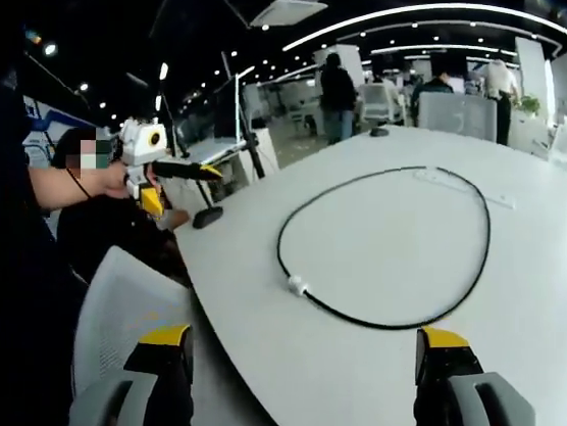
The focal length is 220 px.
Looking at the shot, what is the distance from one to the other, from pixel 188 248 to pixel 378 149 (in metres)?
0.731

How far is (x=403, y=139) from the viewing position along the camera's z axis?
0.801 m

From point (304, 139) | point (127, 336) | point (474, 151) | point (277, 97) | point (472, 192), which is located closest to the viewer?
point (127, 336)

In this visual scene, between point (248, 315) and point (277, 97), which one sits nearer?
point (248, 315)

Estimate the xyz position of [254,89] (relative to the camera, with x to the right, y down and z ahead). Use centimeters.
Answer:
(-74.6, -303.3, 465.2)

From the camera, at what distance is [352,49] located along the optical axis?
3863 mm

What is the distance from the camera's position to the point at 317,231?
0.418 m

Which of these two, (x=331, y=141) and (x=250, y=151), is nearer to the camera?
(x=250, y=151)

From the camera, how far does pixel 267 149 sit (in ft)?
6.923

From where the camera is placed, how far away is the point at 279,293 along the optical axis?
1.021 feet

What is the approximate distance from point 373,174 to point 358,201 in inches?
6.27

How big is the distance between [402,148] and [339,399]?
806 millimetres

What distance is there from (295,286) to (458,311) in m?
0.235

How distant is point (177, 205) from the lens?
5.842 feet

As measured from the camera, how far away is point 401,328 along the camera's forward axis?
0.665 ft

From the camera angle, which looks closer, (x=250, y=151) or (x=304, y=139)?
(x=250, y=151)

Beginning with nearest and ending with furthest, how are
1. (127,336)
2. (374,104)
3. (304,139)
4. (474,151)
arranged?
(127,336)
(474,151)
(374,104)
(304,139)

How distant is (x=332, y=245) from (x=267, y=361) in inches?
8.83

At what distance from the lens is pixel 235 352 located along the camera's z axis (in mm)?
238

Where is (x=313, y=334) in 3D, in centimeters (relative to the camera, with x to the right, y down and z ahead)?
(3.6, 15.1, 23.7)

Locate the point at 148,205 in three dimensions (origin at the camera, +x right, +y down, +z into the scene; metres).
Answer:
(-0.193, -0.013, 0.264)

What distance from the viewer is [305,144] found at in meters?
3.913

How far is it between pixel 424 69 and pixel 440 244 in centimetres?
437.0
